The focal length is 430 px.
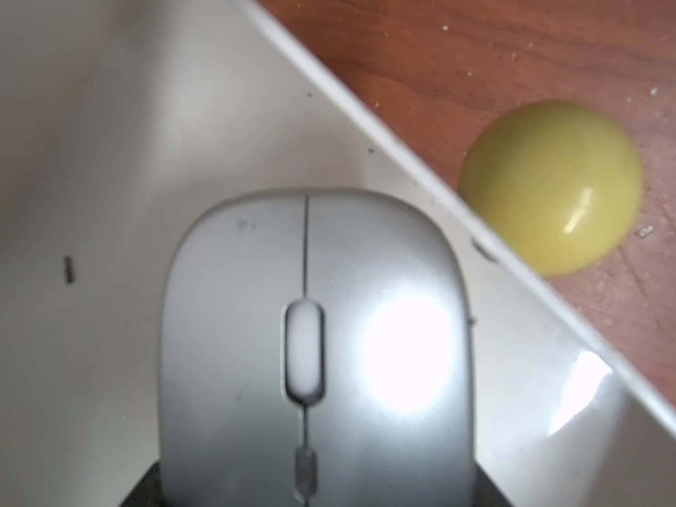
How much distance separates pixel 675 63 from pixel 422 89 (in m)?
0.085

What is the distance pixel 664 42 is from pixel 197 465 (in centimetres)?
18.4

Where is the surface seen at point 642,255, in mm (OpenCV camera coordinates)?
(116, 0, 172)

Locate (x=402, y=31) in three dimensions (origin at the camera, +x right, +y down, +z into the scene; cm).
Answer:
(2.4, -7.9, 16.1)

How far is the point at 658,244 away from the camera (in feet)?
0.558

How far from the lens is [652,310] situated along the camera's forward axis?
0.178m

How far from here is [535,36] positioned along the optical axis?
15.5 centimetres

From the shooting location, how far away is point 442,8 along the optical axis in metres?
0.156

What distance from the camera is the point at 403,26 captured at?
16.0cm

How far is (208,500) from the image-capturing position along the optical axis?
6.9 centimetres

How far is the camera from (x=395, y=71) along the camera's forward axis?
16.5cm

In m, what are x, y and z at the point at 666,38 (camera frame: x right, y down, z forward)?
(0.111, -0.069, 0.149)

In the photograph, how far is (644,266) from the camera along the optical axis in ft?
0.568

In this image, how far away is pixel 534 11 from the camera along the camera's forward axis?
152 mm
